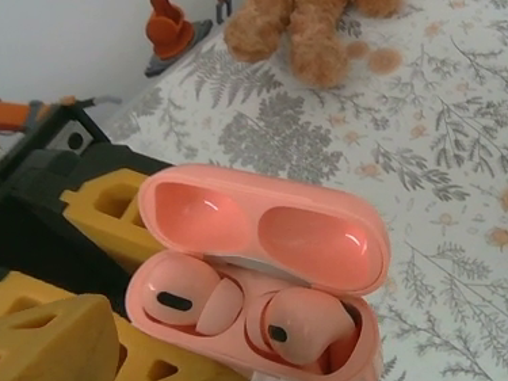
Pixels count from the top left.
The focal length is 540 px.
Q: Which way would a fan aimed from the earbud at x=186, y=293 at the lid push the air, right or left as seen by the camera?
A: right
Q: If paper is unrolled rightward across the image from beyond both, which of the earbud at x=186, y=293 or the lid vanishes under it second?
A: the lid
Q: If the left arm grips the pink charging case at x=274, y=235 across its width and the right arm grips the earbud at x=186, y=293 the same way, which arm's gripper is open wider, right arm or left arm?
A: left arm
